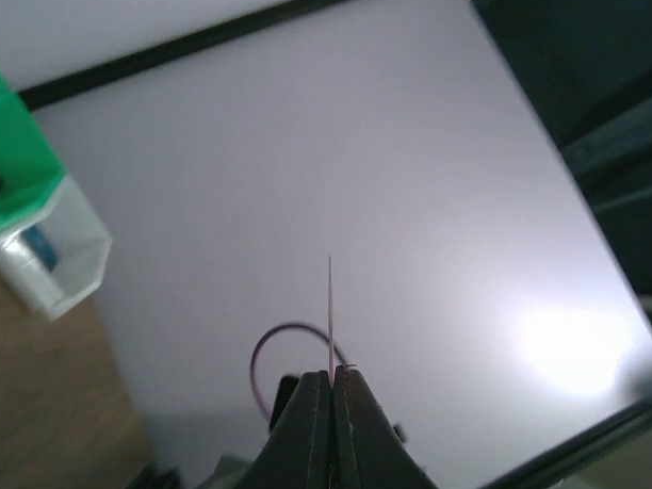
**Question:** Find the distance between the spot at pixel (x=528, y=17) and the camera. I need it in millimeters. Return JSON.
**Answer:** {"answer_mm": 2377}

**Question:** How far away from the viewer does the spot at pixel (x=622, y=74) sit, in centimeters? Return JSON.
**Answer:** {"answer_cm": 209.4}

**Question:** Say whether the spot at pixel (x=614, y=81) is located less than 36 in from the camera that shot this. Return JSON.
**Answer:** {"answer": false}

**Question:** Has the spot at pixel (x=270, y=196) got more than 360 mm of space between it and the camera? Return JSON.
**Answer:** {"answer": true}

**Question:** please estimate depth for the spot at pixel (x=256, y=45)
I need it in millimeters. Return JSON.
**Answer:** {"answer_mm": 854}

